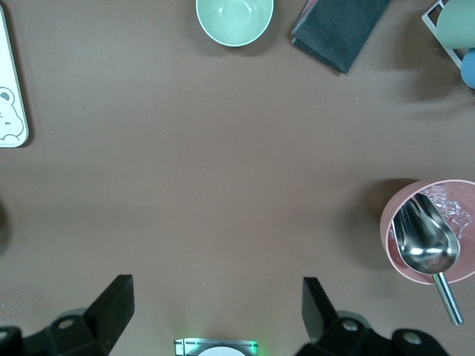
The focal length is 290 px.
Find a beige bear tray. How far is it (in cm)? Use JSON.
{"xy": [13, 127], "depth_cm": 54.9}
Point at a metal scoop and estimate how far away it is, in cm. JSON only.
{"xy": [427, 244], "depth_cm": 51.1}
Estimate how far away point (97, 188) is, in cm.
58.0
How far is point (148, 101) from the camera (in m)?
0.533
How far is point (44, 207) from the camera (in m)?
0.595
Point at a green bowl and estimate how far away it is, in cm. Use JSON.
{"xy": [234, 22], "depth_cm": 48.3}
